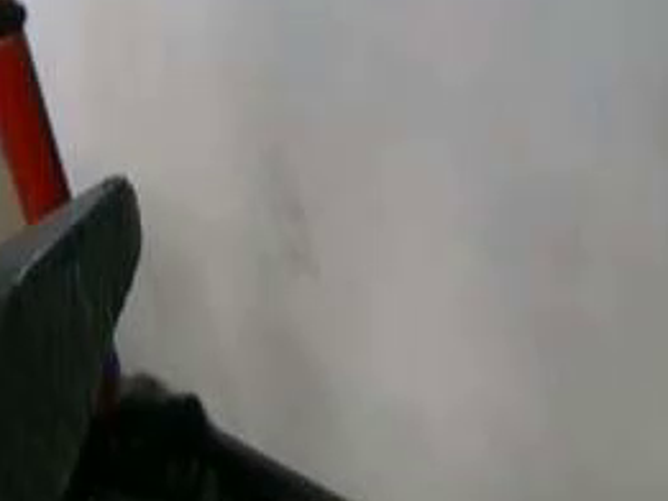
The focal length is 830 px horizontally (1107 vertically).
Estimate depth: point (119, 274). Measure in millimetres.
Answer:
116
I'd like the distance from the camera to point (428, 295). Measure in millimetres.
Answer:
608
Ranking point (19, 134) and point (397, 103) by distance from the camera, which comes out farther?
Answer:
point (19, 134)
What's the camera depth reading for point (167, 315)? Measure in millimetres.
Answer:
938
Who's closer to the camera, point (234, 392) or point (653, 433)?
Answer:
point (653, 433)
